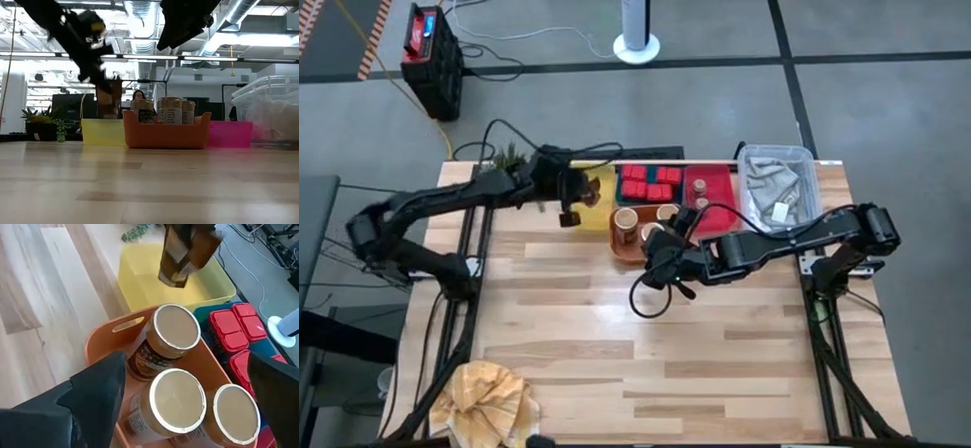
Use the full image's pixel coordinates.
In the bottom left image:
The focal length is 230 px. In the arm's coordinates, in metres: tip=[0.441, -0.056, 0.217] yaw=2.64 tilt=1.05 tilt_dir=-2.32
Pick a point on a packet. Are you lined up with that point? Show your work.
Packet: at (185, 251)
Spot straight below the gripper: (104, 438)
Gap right in the picture ≈ 0.053 m
Gap up in the picture ≈ 0.217 m
Picture right, in the arm's axes = (cos(yaw), sin(yaw)) = (cos(2.64), sin(2.64)) = (-0.877, 0.481)
Picture up, in the arm's axes = (-sin(yaw), cos(yaw)) = (-0.481, -0.877)
Move = gap right * picture right + gap up * picture up = 0.053 * (-0.877, 0.481) + 0.217 * (-0.481, -0.877) = (-0.151, -0.165) m
New position = tip + move = (0.441, -0.056) + (-0.151, -0.165) = (0.290, -0.221) m
Distance to move = sqrt((-0.151)^2 + (-0.165)^2) = 0.224 m
Lined up (within 0.02 m)? 0.224 >= 0.02, so no
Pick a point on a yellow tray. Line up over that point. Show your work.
Yellow tray: at (172, 294)
Spot straight below the gripper: (104, 438)
Gap right in the picture ≈ 0.087 m
Gap up in the picture ≈ 0.254 m
Picture right, in the arm's axes = (cos(yaw), sin(yaw)) = (cos(2.64), sin(2.64)) = (-0.877, 0.481)
Picture up, in the arm's axes = (-sin(yaw), cos(yaw)) = (-0.481, -0.877)
Move = gap right * picture right + gap up * picture up = 0.087 * (-0.877, 0.481) + 0.254 * (-0.481, -0.877) = (-0.198, -0.181) m
New position = tip + move = (0.441, -0.056) + (-0.198, -0.181) = (0.243, -0.237) m
Distance to move = sqrt((-0.198)^2 + (-0.181)^2) = 0.268 m
Lined up before the move (within 0.02 m)? 0.268 >= 0.02, so no
